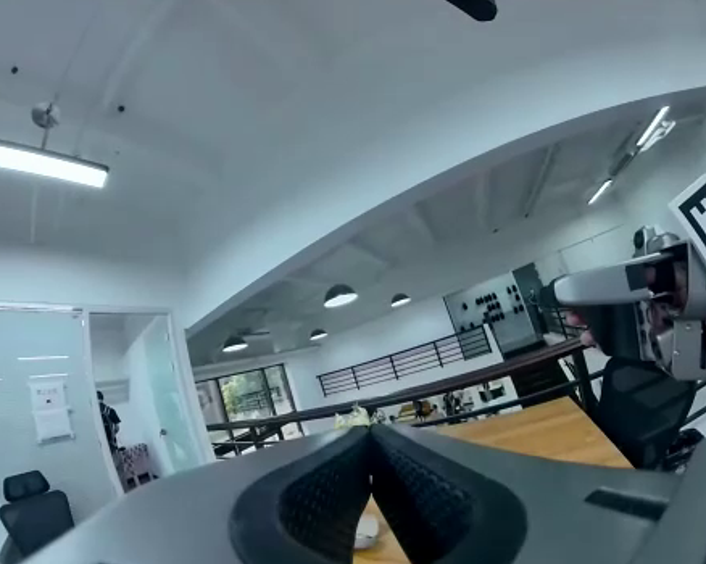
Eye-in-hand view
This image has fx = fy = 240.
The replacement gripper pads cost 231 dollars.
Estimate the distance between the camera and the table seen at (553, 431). 0.68m
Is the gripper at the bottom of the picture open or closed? Closed at the tips
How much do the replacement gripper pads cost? The replacement gripper pads cost 231 dollars.
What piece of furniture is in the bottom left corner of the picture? Chair
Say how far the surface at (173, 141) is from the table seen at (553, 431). 3.48m
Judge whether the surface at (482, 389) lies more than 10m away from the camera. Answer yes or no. no
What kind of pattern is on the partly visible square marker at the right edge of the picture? Black and white blocks
